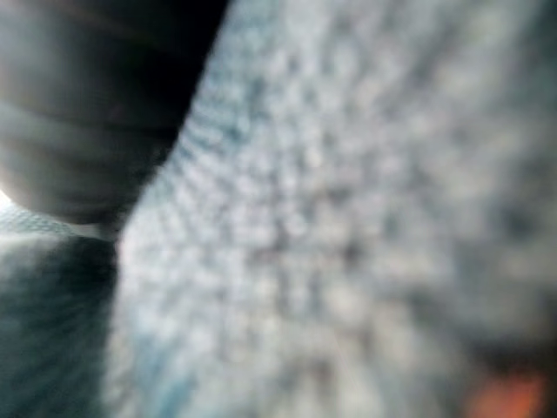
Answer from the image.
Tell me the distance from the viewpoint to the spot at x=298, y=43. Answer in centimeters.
Its depth is about 5.0 cm.
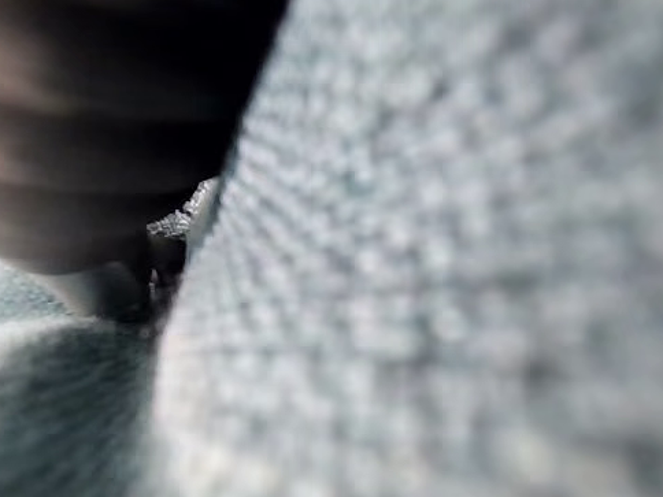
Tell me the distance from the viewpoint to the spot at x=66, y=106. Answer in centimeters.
Its depth is about 3.7 cm.
